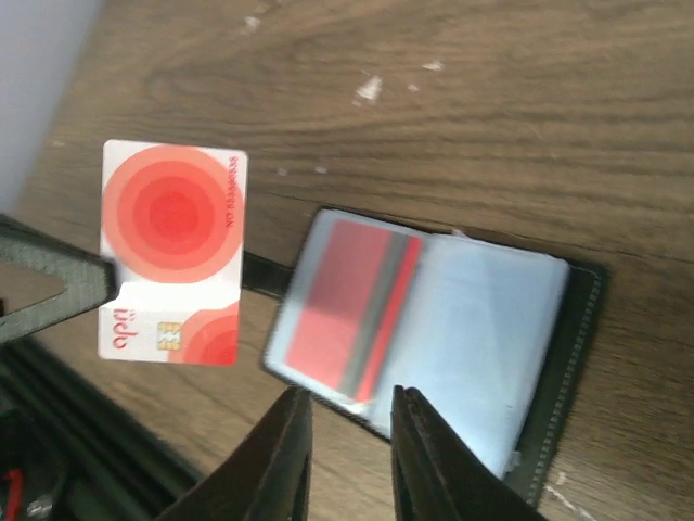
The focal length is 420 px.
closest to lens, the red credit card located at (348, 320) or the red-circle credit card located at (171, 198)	the red-circle credit card
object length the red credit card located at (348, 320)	8.5 centimetres
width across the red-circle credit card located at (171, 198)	5.4 centimetres
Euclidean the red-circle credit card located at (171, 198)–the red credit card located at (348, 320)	10.4 centimetres
